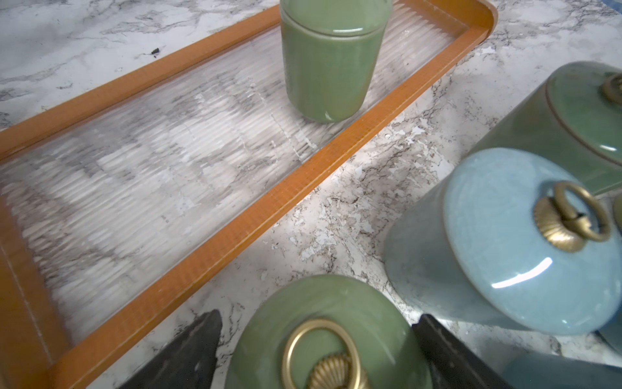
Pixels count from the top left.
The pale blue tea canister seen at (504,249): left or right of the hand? right
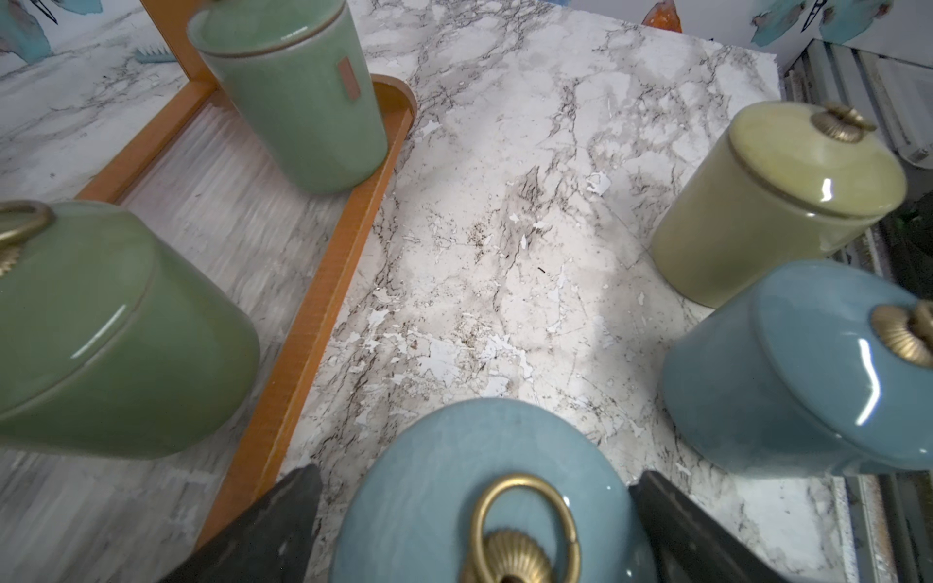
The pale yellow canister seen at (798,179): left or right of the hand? right
